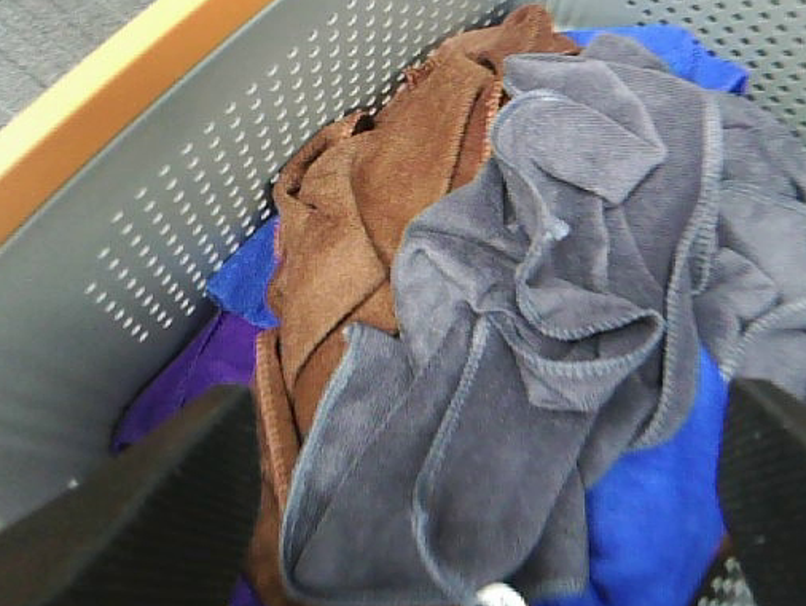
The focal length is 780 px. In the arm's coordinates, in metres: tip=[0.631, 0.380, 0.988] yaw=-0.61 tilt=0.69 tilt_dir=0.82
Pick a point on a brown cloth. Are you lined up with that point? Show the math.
Brown cloth: pixel (363, 219)
Spot straight below the gripper: (418, 468)
Offset right in the picture ≈ -0.025 m
Offset up in the picture ≈ 0.102 m
Picture right, in the arm's axes = (cos(yaw), sin(yaw)) = (cos(-0.61), sin(-0.61)) = (0.820, -0.573)
Picture up, in the arm's axes = (-sin(yaw), cos(yaw)) = (0.573, 0.820)
Move = offset right × picture right + offset up × picture up = -0.025 × (0.820, -0.573) + 0.102 × (0.573, 0.820) = (0.038, 0.098) m
Target = tip + move = (0.631, 0.380) + (0.038, 0.098) = (0.669, 0.478) m
Length of the move = √(0.038² + 0.098²) = 0.105 m
Lined up (within 0.02 m)? 0.105 ≥ 0.02, so no
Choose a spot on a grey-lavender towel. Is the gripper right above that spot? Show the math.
Grey-lavender towel: pixel (601, 316)
Spot straight below the gripper: (418, 468)
Offset right in the picture ≈ 0.072 m
Offset up in the picture ≈ 0.060 m
Picture right, in the arm's axes = (cos(yaw), sin(yaw)) = (cos(-0.61), sin(-0.61)) = (0.820, -0.573)
Picture up, in the arm's axes = (-sin(yaw), cos(yaw)) = (0.573, 0.820)
Move = offset right × picture right + offset up × picture up = 0.072 × (0.820, -0.573) + 0.060 × (0.573, 0.820) = (0.093, 0.008) m
Target = tip + move = (0.631, 0.380) + (0.093, 0.008) = (0.724, 0.388) m
Length of the move = √(0.093² + 0.008²) = 0.093 m
Lined up (within 0.02 m)? 0.093 ≥ 0.02, so no
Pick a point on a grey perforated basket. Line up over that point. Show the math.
Grey perforated basket: pixel (379, 61)
Spot straight below the gripper: (418, 468)
Offset right in the picture ≈ -0.022 m
Offset up in the picture ≈ 0.173 m
Picture right, in the arm's axes = (cos(yaw), sin(yaw)) = (cos(-0.61), sin(-0.61)) = (0.820, -0.573)
Picture up, in the arm's axes = (-sin(yaw), cos(yaw)) = (0.573, 0.820)
Move = offset right × picture right + offset up × picture up = -0.022 × (0.820, -0.573) + 0.173 × (0.573, 0.820) = (0.081, 0.154) m
Target = tip + move = (0.631, 0.380) + (0.081, 0.154) = (0.712, 0.534) m
Length of the move = √(0.081² + 0.154²) = 0.174 m
Lined up already (within 0.02 m)? 0.174 ≥ 0.02, so no
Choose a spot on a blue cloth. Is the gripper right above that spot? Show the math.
Blue cloth: pixel (650, 538)
Spot straight below the gripper: (418, 468)
Offset right in the picture ≈ 0.089 m
Offset up in the picture ≈ -0.023 m
Picture right, in the arm's axes = (cos(yaw), sin(yaw)) = (cos(-0.61), sin(-0.61)) = (0.820, -0.573)
Picture up, in the arm's axes = (-sin(yaw), cos(yaw)) = (0.573, 0.820)
Move = offset right × picture right + offset up × picture up = 0.089 × (0.820, -0.573) + (-0.023) × (0.573, 0.820) = (0.060, -0.070) m
Target = tip + move = (0.631, 0.380) + (0.060, -0.070) = (0.691, 0.310) m
Length of the move = √(0.060² + (-0.070)²) = 0.092 m
Lined up (within 0.02 m)? 0.092 ≥ 0.02, so no
